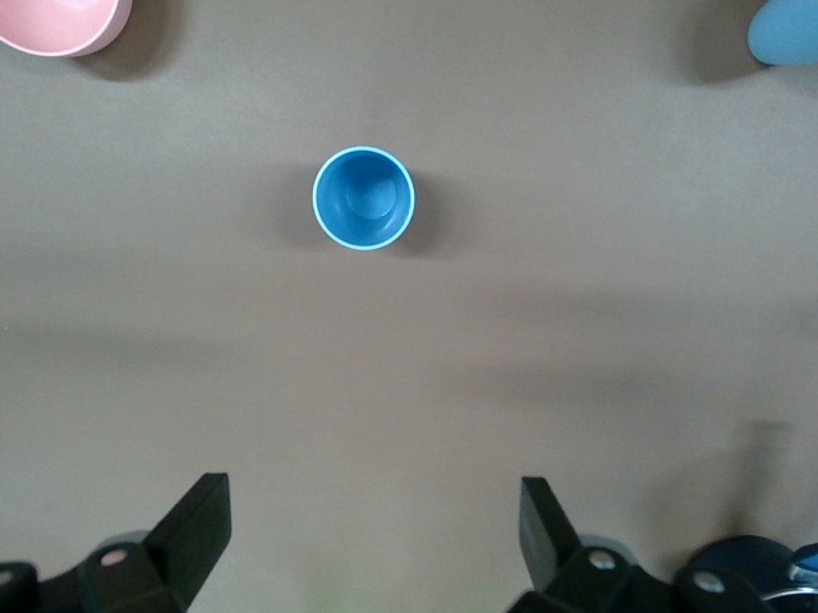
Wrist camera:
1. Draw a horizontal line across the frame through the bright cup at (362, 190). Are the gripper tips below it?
yes
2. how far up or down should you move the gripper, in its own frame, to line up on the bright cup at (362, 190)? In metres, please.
up: 0.14
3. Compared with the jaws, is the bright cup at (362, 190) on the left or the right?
left
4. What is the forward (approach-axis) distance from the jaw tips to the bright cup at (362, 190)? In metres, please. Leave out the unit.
0.34
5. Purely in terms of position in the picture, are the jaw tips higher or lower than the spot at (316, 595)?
higher
